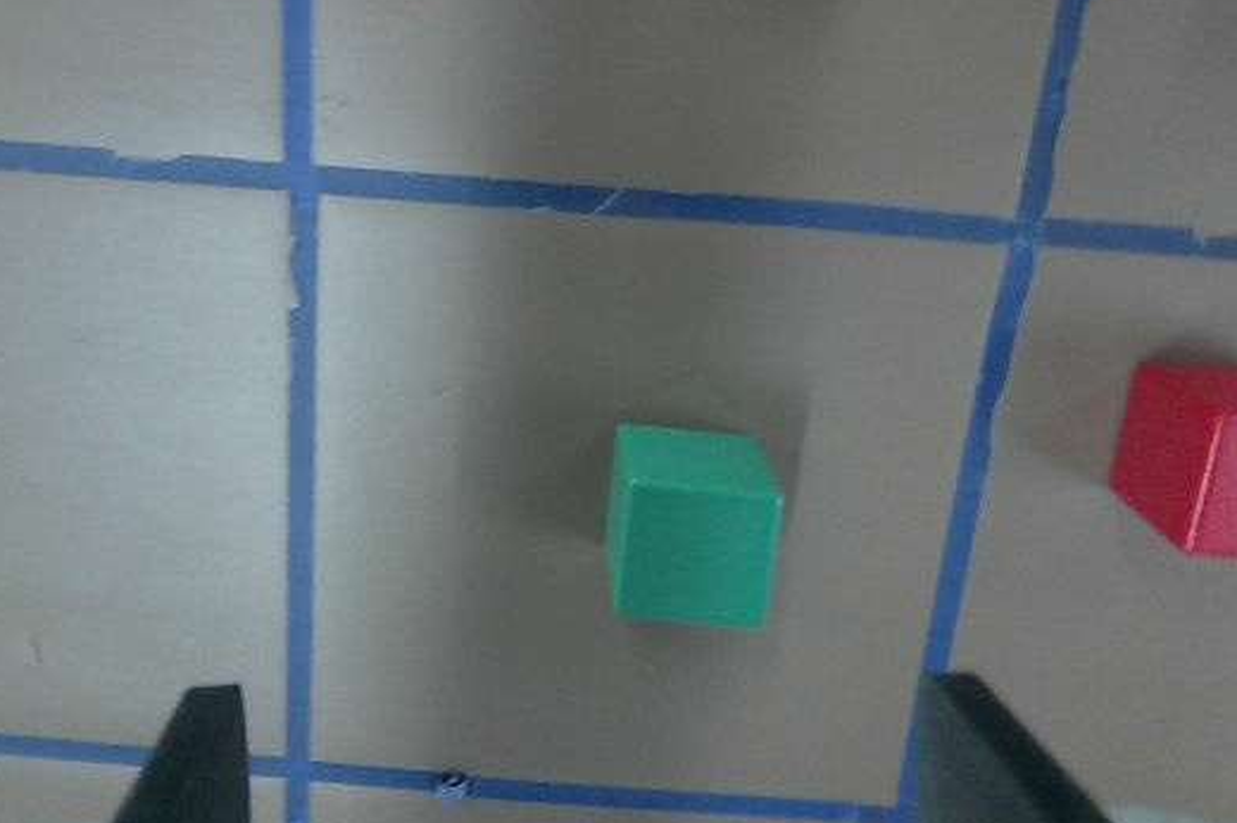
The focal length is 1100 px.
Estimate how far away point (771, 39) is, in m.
0.384
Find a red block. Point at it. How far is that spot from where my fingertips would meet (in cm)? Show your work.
Where the fingertips would meet: at (572, 703), depth ~ 16.0 cm
Red block: at (1176, 472), depth ~ 38.5 cm
Ahead = object depth - fingertip depth = 38.5 - 16.0 = 22.5 cm
Right of the fingertips ~ 22.9 cm
Down from the fingertips ~ 0.1 cm
Straight-line distance = sqrt(ahead**2 + right**2 + down**2) = sqrt(22.5**2 + 22.9**2 + 0.1**2) = 32.1 cm
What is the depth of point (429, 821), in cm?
47.1
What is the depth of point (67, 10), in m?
0.390
